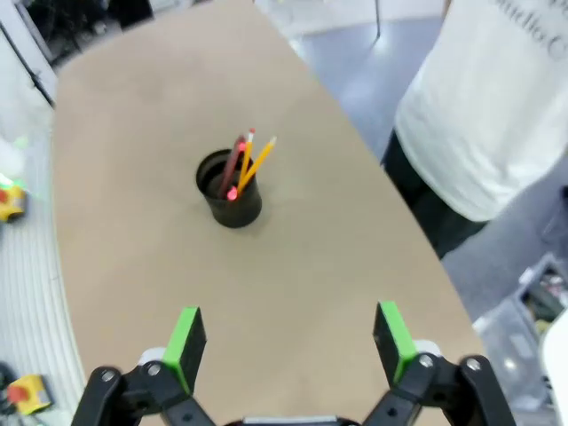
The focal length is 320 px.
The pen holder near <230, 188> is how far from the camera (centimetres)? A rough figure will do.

43 centimetres.

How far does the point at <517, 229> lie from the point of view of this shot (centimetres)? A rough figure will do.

148 centimetres.

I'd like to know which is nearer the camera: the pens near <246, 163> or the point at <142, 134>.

The pens near <246, 163>.

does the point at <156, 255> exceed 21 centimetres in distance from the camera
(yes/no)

Yes.

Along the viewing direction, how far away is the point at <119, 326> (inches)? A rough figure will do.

17 inches.

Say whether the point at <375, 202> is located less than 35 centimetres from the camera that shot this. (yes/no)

No.

